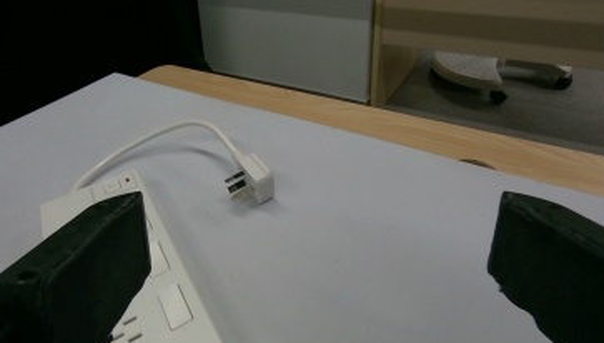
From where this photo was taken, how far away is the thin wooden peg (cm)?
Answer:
Not in view.
